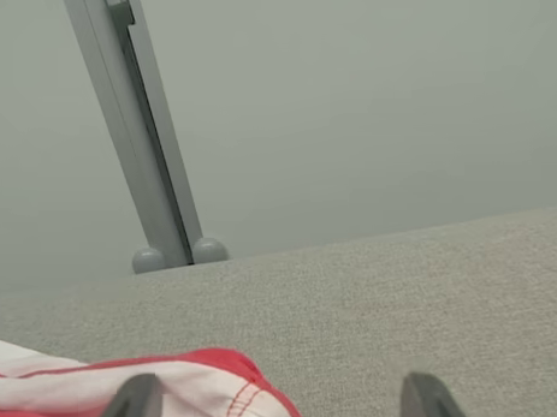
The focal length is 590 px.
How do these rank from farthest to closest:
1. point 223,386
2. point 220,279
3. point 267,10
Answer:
point 267,10 > point 220,279 > point 223,386

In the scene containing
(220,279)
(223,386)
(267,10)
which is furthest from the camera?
(267,10)

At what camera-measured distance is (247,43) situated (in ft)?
2.013

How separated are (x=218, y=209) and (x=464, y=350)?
1.561 feet

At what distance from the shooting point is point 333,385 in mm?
222

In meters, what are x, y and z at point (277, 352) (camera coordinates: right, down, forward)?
(-0.001, 0.062, 0.249)

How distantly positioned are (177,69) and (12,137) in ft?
0.632

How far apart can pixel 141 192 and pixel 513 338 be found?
513 millimetres

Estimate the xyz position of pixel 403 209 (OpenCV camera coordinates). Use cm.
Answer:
(13.9, 0.3, 67.7)

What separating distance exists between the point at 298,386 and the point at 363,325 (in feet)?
0.167

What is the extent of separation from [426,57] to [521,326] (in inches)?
16.65

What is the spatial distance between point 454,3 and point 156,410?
57.9 cm

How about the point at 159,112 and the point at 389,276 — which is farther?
the point at 159,112

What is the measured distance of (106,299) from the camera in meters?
0.332

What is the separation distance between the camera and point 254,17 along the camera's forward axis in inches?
23.85

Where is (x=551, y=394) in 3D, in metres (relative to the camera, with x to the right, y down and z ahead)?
(0.096, 0.065, 0.200)

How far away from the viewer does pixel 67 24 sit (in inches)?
23.99

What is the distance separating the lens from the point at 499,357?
0.735 ft

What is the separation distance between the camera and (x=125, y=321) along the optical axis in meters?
0.298

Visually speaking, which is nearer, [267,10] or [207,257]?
[267,10]

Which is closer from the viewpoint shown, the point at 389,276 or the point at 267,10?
the point at 389,276

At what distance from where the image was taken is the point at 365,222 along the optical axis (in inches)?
26.82

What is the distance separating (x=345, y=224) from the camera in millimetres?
683
